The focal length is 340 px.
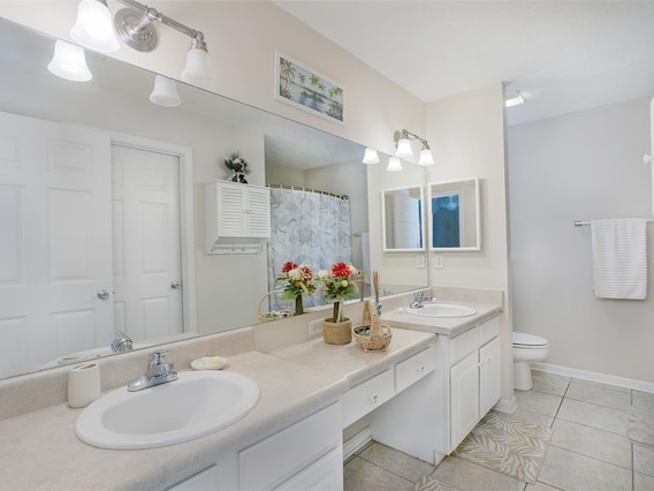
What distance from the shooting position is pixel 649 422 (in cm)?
229

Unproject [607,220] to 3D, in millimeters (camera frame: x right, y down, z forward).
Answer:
(2429, -215, 2863)

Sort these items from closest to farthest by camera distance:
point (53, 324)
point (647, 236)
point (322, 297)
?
point (53, 324) → point (322, 297) → point (647, 236)

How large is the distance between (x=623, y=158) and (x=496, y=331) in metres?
1.96

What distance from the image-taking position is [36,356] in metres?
1.01

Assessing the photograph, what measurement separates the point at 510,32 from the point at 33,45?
2214 mm

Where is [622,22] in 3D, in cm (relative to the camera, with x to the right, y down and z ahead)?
(164, -123, 183)

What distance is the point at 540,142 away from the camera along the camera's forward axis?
10.8ft

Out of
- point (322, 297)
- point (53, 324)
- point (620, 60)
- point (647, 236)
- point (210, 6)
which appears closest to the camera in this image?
point (53, 324)

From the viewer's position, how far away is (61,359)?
1.05 meters

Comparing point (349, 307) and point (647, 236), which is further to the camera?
point (647, 236)

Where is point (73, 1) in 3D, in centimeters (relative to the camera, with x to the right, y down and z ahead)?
(-79, -76, 106)

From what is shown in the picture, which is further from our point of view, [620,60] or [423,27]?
[620,60]

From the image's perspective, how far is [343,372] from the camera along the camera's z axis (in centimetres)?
127

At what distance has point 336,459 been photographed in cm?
110

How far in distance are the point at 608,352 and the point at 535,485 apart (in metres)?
1.90

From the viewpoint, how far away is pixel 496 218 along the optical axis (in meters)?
2.55

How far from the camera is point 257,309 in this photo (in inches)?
61.9

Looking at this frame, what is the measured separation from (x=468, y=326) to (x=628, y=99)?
8.50ft

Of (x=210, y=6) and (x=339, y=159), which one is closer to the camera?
(x=210, y=6)

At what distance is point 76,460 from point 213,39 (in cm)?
149

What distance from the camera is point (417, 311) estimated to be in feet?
7.81

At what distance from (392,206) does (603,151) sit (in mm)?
2095
